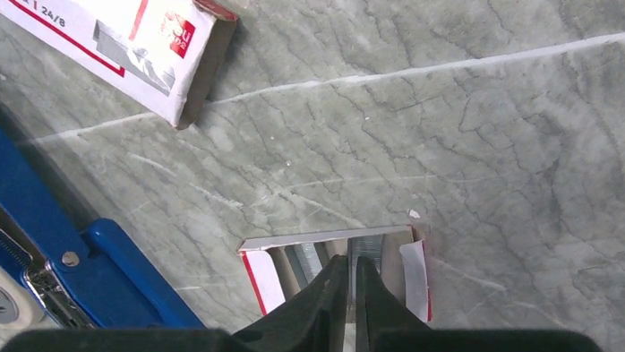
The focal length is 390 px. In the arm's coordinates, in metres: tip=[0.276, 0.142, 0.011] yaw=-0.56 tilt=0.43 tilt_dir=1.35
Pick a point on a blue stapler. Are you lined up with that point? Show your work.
Blue stapler: at (61, 270)
Spot straight below the gripper: (352, 256)
Error right in the image ≈ -0.105 m
Error up in the image ≈ 0.000 m
Image right, in the arm's axes = (cos(yaw), sin(yaw)) = (cos(-0.56), sin(-0.56)) = (0.847, -0.531)
Image up, in the arm's axes = (-sin(yaw), cos(yaw)) = (0.531, 0.847)
Move = error right · image right + error up · image up = -0.105 · (0.847, -0.531) + 0.000 · (0.531, 0.847) = (-0.089, 0.056) m
New position = tip + move = (0.276, 0.142) + (-0.089, 0.056) = (0.187, 0.198) m
Distance to move = √((-0.089)² + 0.056²) = 0.105 m
Lined up (within 0.02 m)? 0.105 ≥ 0.02, so no
